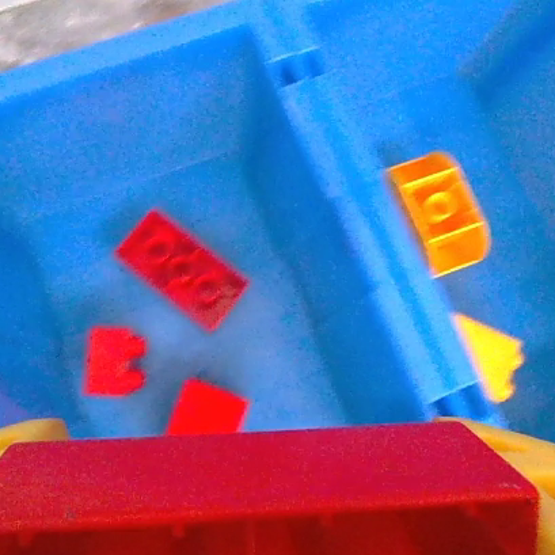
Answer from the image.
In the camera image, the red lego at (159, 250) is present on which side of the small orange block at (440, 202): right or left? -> Left.
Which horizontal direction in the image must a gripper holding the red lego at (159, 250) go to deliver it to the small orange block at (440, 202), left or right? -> Right.
